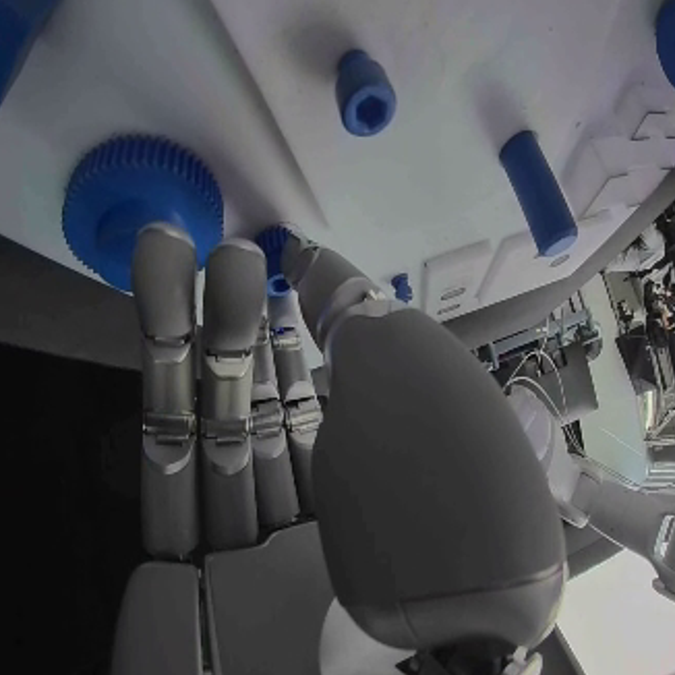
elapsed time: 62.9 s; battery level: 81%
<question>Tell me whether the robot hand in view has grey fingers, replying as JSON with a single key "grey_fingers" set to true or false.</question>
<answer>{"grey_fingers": true}</answer>
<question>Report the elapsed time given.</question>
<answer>62.9 s</answer>
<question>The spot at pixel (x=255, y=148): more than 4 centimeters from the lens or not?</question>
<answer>yes</answer>
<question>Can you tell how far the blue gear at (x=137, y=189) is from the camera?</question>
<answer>6.9 centimeters</answer>
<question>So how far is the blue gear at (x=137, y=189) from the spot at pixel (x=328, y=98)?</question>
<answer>6.0 centimeters</answer>
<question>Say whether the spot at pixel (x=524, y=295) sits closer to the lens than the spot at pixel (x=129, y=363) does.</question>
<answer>no</answer>
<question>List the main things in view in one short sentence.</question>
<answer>In view are a grey robot hand, a large blue gear, a small blue toothed part, a blue bolt-like piece with a hexagonal recess, a blue cylindrical peg and a white surface.</answer>
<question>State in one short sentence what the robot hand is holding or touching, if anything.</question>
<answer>The hand appears to be gripping a small blue toothed part by its thumb, with its fingertips near a large blue gear.</answer>
